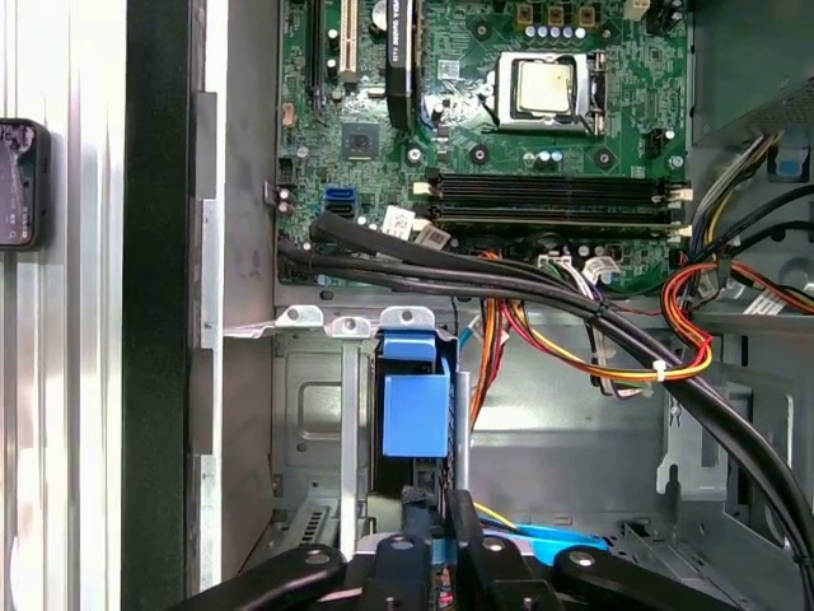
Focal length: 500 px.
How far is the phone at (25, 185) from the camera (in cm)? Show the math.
Actual size ≈ 7.7 cm
Opposite edges: (25, 120), (25, 248)
Size in pixels = 248 - 120 = 128 px
Distance = focal length * actual size / size in pixels = 500 * 7.7 / 128 = 30.1 cm
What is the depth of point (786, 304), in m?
0.262
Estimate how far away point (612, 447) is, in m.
0.318
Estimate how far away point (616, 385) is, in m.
0.275
